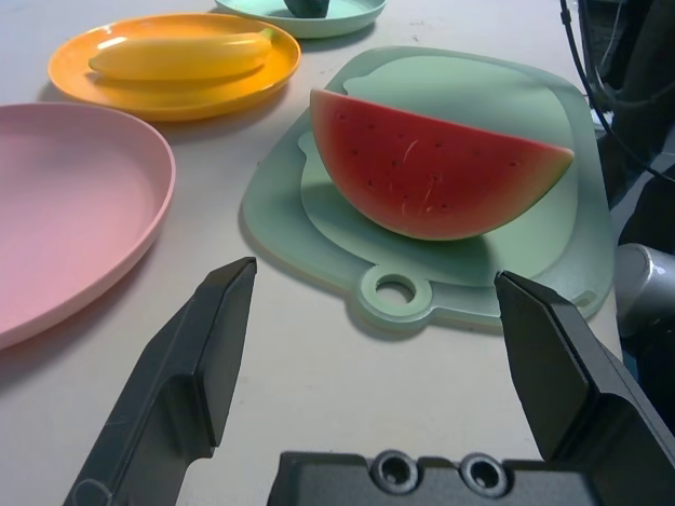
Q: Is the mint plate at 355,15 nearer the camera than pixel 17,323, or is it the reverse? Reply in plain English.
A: Pixel 17,323 is the nearer one.
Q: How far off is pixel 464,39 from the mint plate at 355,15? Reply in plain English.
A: Estimated: 12.8 cm.
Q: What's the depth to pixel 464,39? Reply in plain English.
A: Estimated at 48.8 cm.
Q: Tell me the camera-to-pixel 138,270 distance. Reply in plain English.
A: About 22.5 cm.
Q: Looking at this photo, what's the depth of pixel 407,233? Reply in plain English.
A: It's about 23.0 cm away.
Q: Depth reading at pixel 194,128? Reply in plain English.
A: Close to 33.0 cm.
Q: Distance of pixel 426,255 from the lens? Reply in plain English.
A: It's roughly 23.0 cm from the lens.
